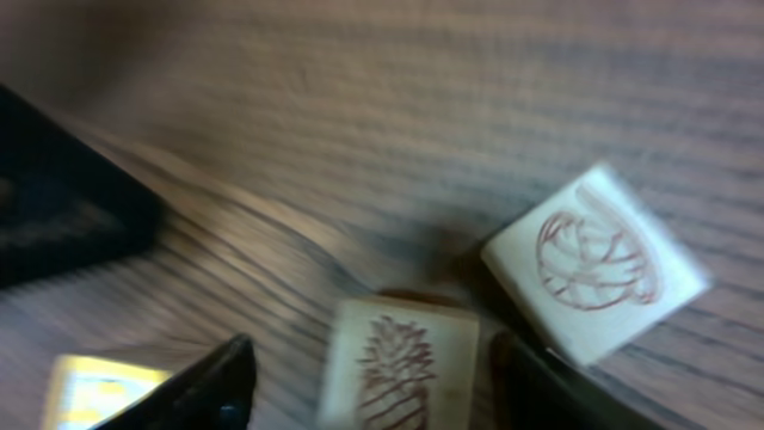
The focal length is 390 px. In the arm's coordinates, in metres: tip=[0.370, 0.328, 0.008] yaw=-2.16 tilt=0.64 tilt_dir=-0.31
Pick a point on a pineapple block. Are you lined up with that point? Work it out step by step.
Pineapple block: at (400, 346)
Where the gripper would land, going straight down: (377, 355)
Error right in the picture: about 0.008 m
Error up in the picture: about 0.004 m
Picture right, in the arm's axes = (cos(yaw), sin(yaw)) = (cos(-2.16), sin(-2.16)) = (-0.556, -0.831)
Picture up, in the arm's axes = (-sin(yaw), cos(yaw)) = (0.831, -0.556)
Move = error right * picture right + error up * picture up = 0.008 * (-0.556, -0.831) + 0.004 * (0.831, -0.556) = (-0.001, -0.009) m
Goal = tip + move = (0.370, 0.328) + (-0.001, -0.009) = (0.369, 0.319) m
Length of the move = sqrt((-0.001)^2 + (-0.009)^2) = 0.009 m
Lined up (within 0.02 m)? 0.009 < 0.02, so yes
